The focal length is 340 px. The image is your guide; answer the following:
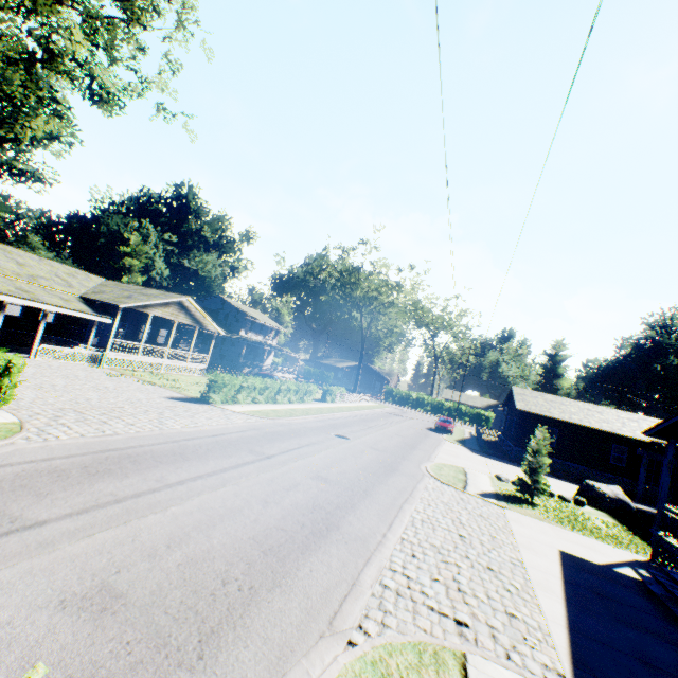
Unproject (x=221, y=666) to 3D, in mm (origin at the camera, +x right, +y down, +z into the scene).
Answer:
(-1464, 4099, 4238)

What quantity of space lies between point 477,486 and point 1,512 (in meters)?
16.9

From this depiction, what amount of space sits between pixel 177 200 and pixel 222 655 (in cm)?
6788

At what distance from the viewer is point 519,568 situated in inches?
356

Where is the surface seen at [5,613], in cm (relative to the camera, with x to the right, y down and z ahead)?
(-414, 341, 421)

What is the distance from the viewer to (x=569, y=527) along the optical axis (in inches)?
551

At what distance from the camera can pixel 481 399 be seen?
257ft

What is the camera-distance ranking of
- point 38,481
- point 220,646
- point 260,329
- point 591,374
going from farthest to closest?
point 591,374 → point 260,329 → point 38,481 → point 220,646

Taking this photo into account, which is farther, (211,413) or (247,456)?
(211,413)

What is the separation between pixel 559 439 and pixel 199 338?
130ft

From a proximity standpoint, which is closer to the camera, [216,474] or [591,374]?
[216,474]

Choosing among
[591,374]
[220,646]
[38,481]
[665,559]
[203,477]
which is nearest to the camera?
[220,646]

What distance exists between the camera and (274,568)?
21.1ft

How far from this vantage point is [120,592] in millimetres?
4973

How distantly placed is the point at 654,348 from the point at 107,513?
93.4 meters

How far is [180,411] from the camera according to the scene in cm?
1655

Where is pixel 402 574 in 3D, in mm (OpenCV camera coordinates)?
(1348, 5041, 7250)

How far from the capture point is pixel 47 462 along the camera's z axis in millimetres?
8234

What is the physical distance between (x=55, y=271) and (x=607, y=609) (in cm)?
3596

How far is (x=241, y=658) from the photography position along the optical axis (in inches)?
173

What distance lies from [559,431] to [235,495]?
30.5 m

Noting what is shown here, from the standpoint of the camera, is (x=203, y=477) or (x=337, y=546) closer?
(x=337, y=546)

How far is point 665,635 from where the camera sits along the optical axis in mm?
7609
